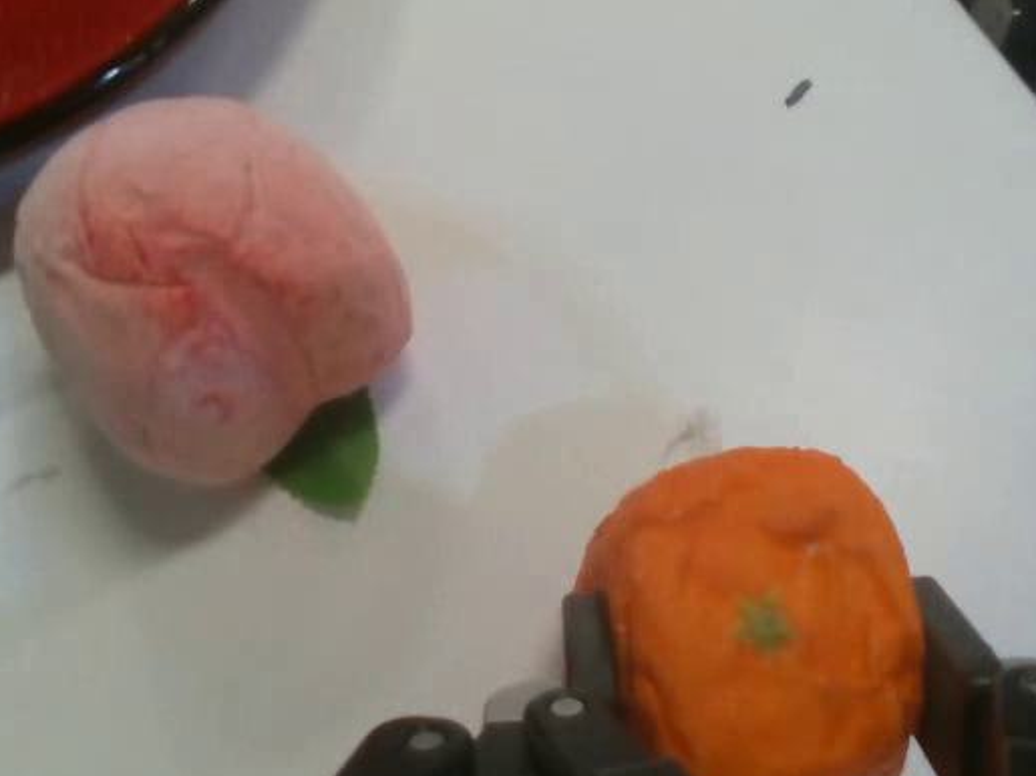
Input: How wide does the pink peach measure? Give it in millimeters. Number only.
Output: 62
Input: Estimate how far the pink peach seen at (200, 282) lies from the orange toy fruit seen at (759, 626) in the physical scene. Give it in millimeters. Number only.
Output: 112
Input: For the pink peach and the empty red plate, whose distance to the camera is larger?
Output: empty red plate
